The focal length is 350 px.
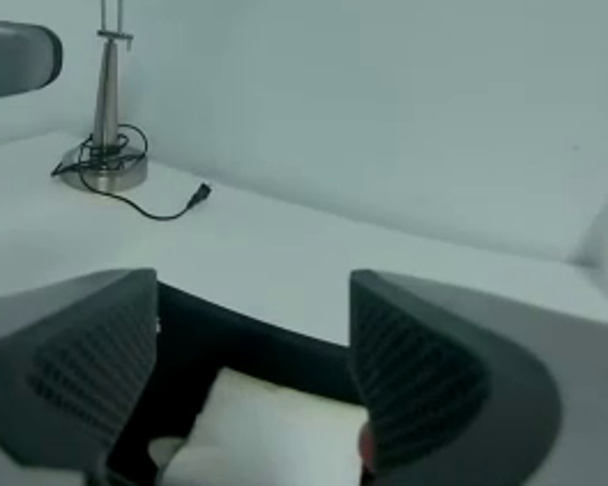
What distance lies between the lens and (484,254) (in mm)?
531

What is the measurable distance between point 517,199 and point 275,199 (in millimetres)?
392

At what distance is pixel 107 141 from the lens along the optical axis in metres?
0.497

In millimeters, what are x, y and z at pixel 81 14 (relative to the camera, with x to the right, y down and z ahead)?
(-512, -490, 568)

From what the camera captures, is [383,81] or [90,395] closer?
[90,395]

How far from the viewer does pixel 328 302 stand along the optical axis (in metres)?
0.410

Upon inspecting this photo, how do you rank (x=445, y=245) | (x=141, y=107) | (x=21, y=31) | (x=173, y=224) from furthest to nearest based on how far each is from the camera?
(x=141, y=107), (x=445, y=245), (x=173, y=224), (x=21, y=31)

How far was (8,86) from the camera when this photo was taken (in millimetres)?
80

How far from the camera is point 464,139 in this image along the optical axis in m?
0.494

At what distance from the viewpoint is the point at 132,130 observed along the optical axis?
24.84 inches

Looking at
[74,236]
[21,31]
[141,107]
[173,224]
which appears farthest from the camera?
[141,107]

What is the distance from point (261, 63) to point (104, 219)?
350 mm

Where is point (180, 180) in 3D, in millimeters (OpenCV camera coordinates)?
(-213, -100, 581)

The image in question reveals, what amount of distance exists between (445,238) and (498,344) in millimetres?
529

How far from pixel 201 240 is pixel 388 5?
42.8 cm

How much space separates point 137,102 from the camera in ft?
2.012

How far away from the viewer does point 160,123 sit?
0.620 m

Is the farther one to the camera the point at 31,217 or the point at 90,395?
the point at 31,217

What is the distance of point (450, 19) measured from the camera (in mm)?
415

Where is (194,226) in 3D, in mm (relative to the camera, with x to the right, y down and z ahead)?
(-150, -17, 479)

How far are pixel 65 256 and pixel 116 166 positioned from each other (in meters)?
0.199

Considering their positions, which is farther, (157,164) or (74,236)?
(157,164)

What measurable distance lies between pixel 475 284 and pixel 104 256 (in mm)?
464
